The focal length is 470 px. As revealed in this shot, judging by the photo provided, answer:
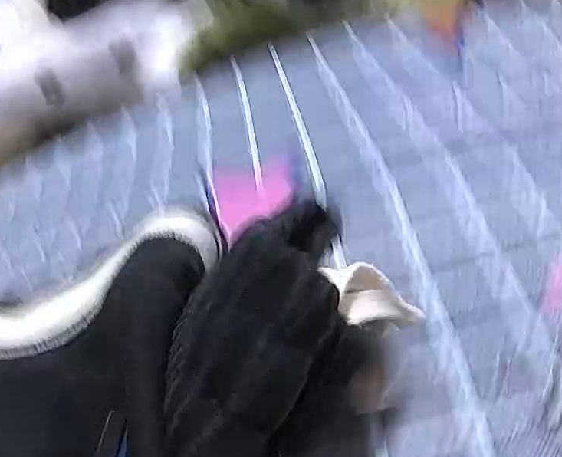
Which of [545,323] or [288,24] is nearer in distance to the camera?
[545,323]

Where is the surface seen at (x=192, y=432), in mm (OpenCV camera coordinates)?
(-23, 54, 116)

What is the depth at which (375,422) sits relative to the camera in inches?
7.46

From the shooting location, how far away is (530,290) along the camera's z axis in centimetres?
21.9

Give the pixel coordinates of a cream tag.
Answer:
[373,300]

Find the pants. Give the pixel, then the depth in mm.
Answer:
[251, 339], 129 mm

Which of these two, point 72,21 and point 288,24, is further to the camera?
point 288,24

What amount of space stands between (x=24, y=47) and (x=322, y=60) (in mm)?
343

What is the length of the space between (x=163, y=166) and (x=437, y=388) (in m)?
0.311

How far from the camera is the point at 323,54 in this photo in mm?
482

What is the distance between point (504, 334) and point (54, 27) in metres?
0.540

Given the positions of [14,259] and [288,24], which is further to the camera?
[288,24]

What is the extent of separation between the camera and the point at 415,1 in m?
0.561

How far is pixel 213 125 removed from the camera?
442mm

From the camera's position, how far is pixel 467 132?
328mm

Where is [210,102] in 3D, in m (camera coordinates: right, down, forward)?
(-0.069, -0.132, 0.478)

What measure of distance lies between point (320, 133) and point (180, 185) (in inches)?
4.78

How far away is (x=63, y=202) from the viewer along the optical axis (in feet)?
1.433

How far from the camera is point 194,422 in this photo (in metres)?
0.117
